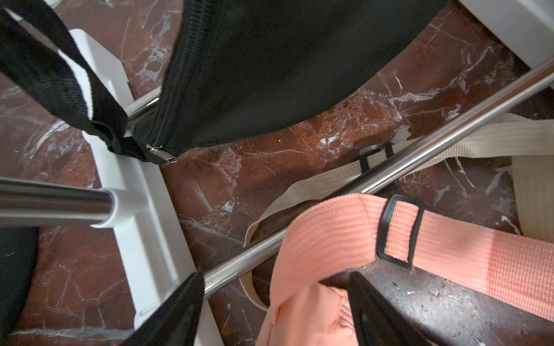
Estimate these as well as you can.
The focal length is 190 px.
Sideways move to line up with the orange strap, please. Answer in a sentence. Measured left/right from the fingertips, the orange strap sits 15 centimeters to the right.
How far is the orange strap beyond where the jaws currently end, along the gripper axis? Answer in a sentence. The fingertips would draw even with the orange strap after a forward move of 3 centimeters.
